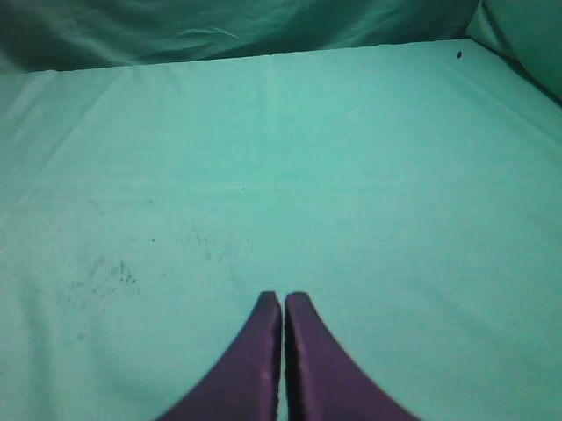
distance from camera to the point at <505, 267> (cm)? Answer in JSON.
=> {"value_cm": 29.1}
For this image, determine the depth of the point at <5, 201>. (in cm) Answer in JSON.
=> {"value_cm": 41.8}
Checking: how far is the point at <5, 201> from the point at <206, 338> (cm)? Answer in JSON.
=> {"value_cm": 27.8}
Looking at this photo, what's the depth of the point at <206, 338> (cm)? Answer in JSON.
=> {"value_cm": 27.0}
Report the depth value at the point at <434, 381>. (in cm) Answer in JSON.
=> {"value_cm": 23.4}
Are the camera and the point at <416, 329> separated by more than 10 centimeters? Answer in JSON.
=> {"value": true}
